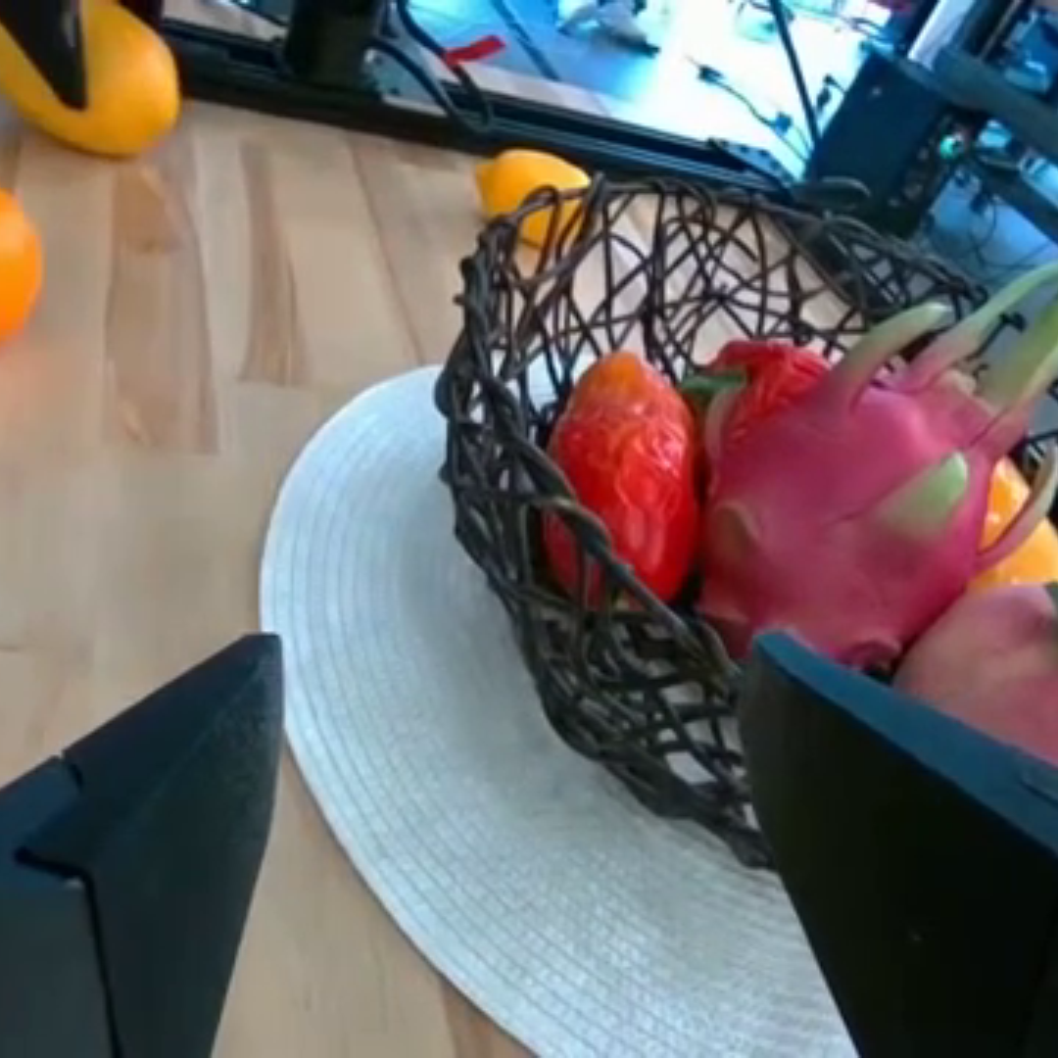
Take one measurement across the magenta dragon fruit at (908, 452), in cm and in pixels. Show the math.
Actual size ≈ 7.9 cm
Edge pixels: (842, 363), (991, 563)
Size in pixels = √((991 - 842)² + (563 - 363)²) = 249 px
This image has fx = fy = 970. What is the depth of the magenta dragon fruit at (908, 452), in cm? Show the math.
Distance from the camera = focal length × actual size / size in pixels = 970 × 7.9 / 249 = 30.8 cm
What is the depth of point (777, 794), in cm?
10.5
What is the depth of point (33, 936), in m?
0.054
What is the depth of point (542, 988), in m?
0.247
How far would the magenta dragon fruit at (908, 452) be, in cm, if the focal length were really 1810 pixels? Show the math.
Distance from the camera = focal length × actual size / size in pixels = 1810 × 7.9 / 249 = 57.4 cm
